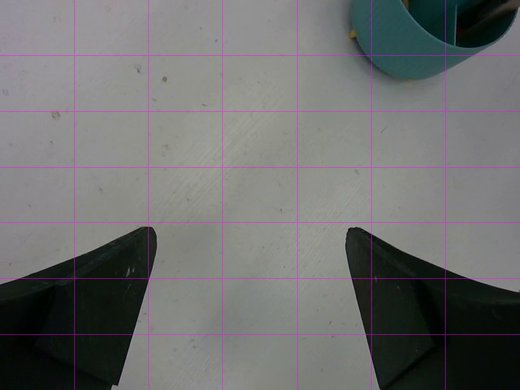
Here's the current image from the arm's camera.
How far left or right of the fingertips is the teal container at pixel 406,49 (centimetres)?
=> right: 15.0 cm
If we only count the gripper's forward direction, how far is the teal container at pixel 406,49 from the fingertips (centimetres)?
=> 23.1 cm
